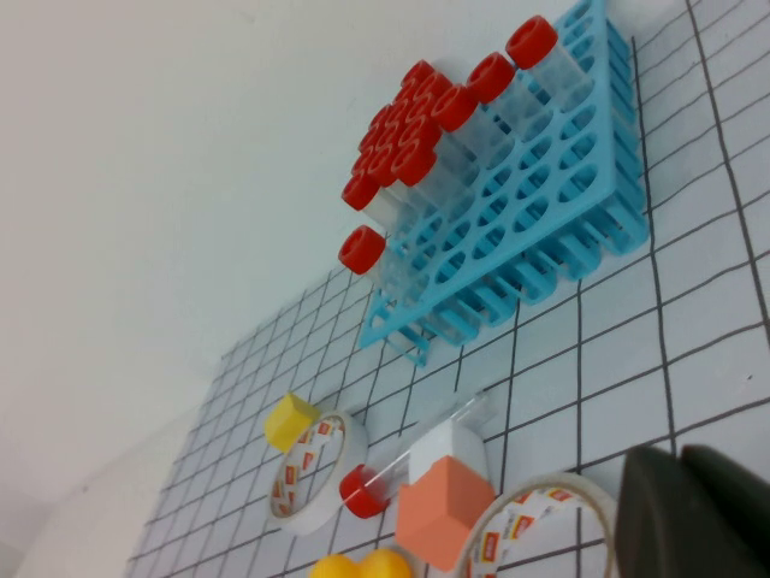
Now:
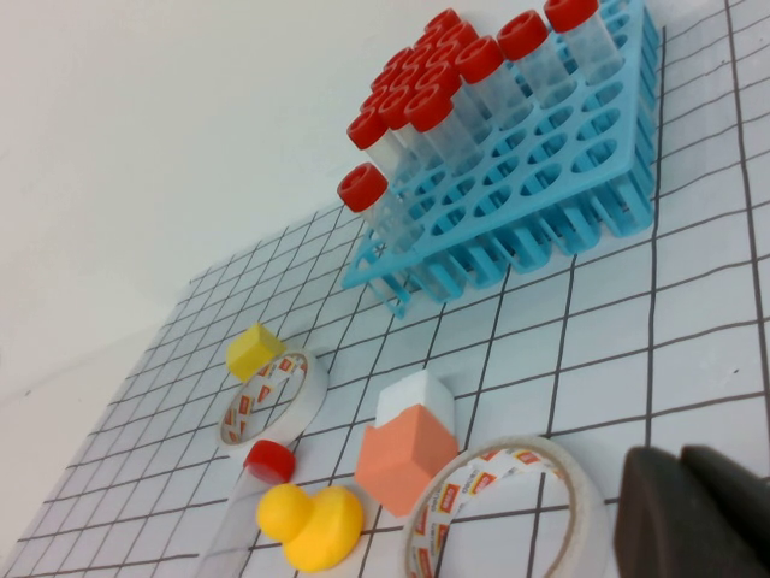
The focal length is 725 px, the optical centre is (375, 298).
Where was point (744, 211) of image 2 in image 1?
[735, 211]
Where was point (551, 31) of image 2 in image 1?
[517, 69]
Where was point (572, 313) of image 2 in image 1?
[584, 339]
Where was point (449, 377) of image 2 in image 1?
[475, 421]
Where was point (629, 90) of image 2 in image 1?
[603, 112]
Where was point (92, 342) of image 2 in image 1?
[139, 431]
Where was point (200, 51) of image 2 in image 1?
[195, 139]
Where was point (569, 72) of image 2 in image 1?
[543, 103]
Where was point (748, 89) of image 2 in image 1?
[722, 87]
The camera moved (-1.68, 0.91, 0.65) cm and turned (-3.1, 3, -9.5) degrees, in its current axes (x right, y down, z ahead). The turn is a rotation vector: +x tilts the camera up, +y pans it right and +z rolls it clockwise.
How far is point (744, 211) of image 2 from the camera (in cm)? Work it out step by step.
In image 1: (735, 211)
Lens distortion: small
Corrected for the turn = (735, 211) rotated by (3.1, -3, 9.5) degrees = (703, 230)
Disparity in x = 703 - 744 = -41 px
Pixels from centre = 703 - 375 = 328 px
Depth = (focal length * move right - pixels from centre * move ahead) / disparity = (725 * (-1.68) - 328 * 0.65) / (-41) = (-1218 - 213.2) / (-41) = -1431.2 / (-41) = 34.9 cm
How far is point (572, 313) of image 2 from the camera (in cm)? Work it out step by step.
In image 1: (584, 339)
Lens distortion: small
Corrected for the turn = (584, 339) rotated by (3.1, -3, 9.5) degrees = (537, 330)
Disparity in x = 537 - 572 = -35 px
Pixels from centre = 537 - 375 = 162 px
Depth = (focal length * move right - pixels from centre * move ahead) / disparity = (725 * (-1.68) - 162 * 0.65) / (-35) = (-1218 - 105.3) / (-35) = -1323.3 / (-35) = 37.8 cm
